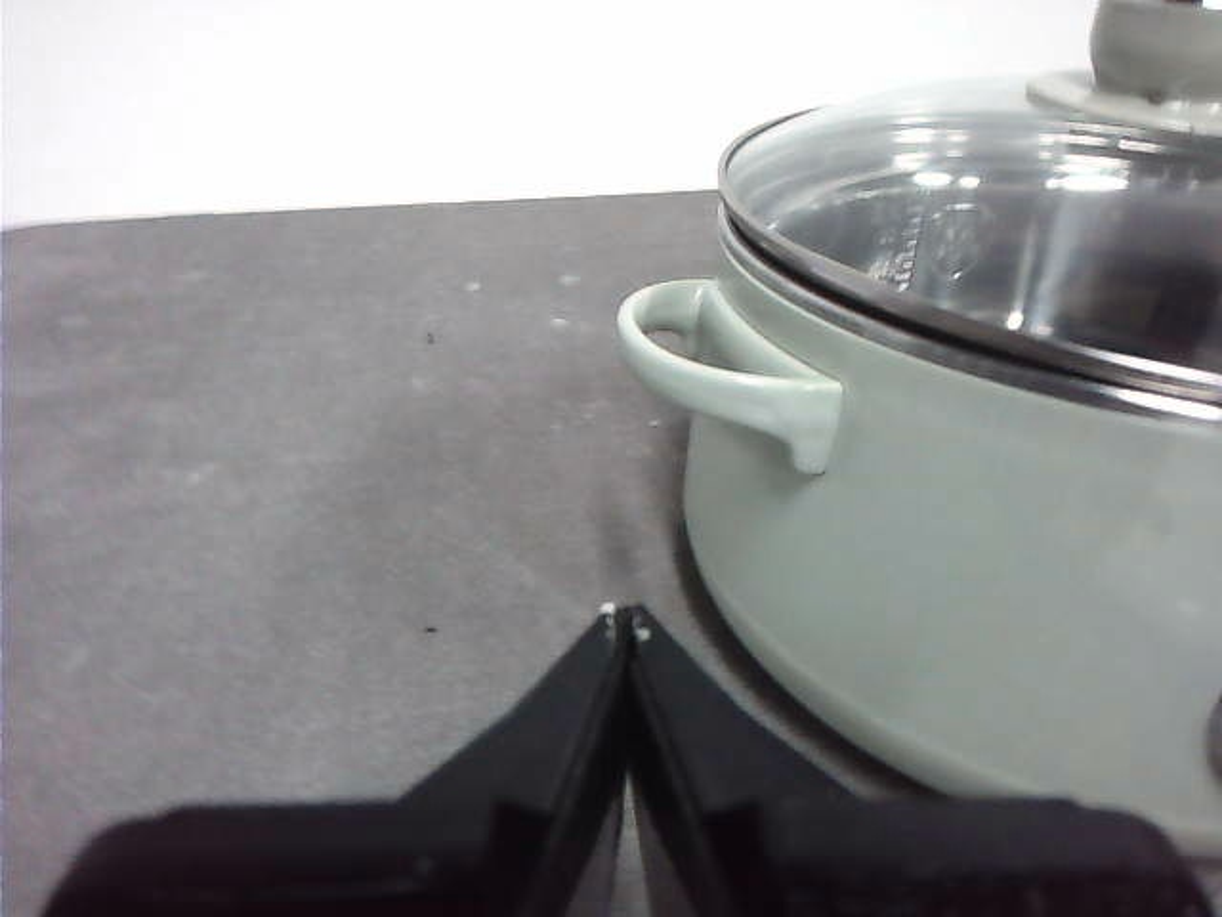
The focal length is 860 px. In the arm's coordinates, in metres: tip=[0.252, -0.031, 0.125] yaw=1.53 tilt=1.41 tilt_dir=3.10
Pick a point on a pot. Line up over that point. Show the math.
Pot: at (948, 371)
Where the gripper would land: below the picture
Offset right in the picture: about 0.066 m
Offset up in the picture: about 0.062 m
Picture right, in the arm's axes = (cos(yaw), sin(yaw)) = (cos(1.53), sin(1.53)) = (0.041, 0.999)
Picture up, in the arm's axes = (-sin(yaw), cos(yaw)) = (-0.999, 0.041)
Move = offset right * picture right + offset up * picture up = 0.066 * (0.041, 0.999) + 0.062 * (-0.999, 0.041) = (-0.059, 0.068) m
Goal = tip + move = (0.252, -0.031) + (-0.059, 0.068) = (0.193, 0.037) m
Distance to move = sqrt((-0.059)^2 + 0.068^2) = 0.090 m
Already lined up (within 0.02 m)? 0.090 >= 0.02, so no
